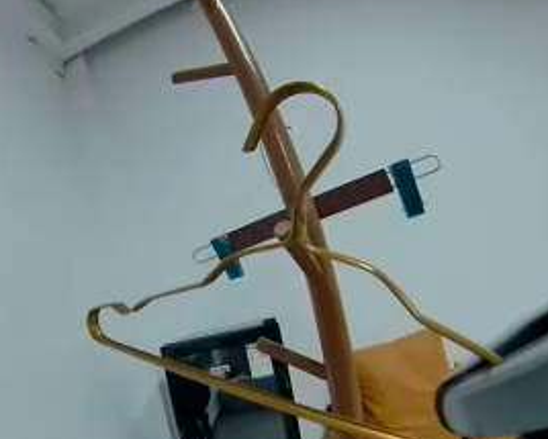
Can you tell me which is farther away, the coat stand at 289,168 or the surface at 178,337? surface at 178,337
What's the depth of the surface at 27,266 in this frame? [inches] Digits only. 30.7
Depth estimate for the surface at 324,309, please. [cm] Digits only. 34.3
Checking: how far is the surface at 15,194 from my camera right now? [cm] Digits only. 83.7
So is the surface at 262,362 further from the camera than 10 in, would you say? yep
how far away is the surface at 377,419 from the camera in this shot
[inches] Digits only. 40.7
